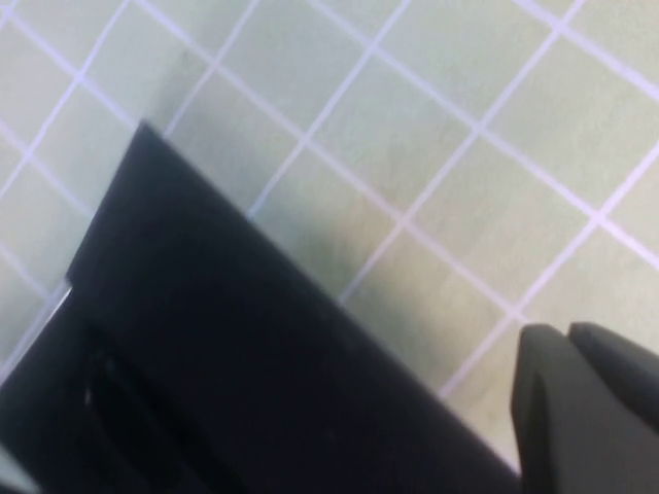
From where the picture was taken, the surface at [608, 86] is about 208 mm away.
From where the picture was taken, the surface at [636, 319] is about 204 mm away.
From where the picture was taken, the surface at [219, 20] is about 257 mm away.
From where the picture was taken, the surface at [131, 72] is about 271 mm away.
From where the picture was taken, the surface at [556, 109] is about 213 mm away.
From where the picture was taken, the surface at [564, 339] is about 107 mm away.
